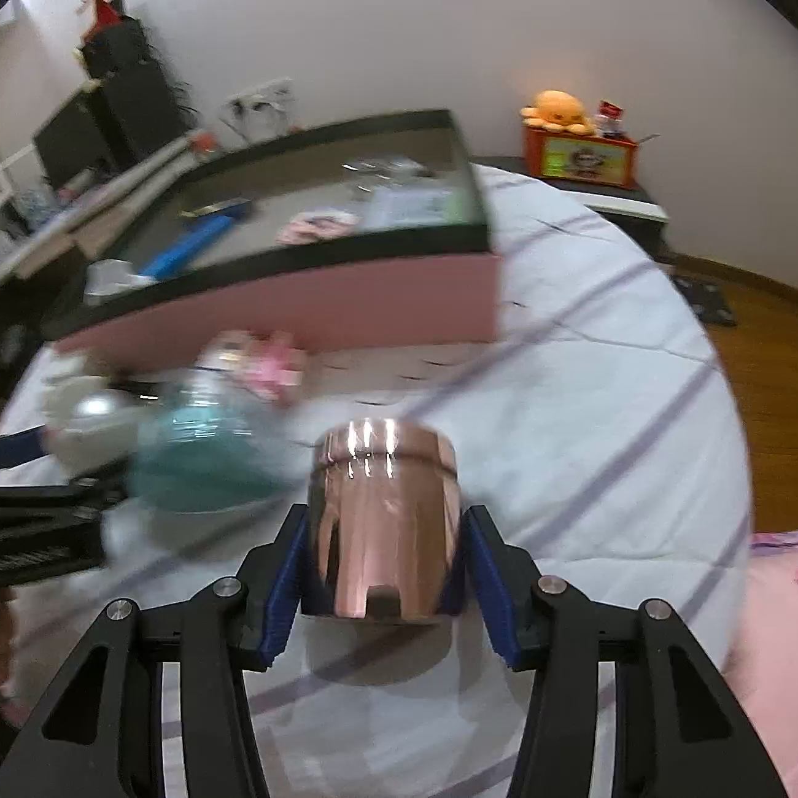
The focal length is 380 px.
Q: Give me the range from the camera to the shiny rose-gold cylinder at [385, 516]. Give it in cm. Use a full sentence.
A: The shiny rose-gold cylinder at [385, 516] has a depth from the camera of 8.6 cm.
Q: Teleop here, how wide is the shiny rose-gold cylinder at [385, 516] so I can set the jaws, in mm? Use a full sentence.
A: The width of the shiny rose-gold cylinder at [385, 516] is 39 mm.
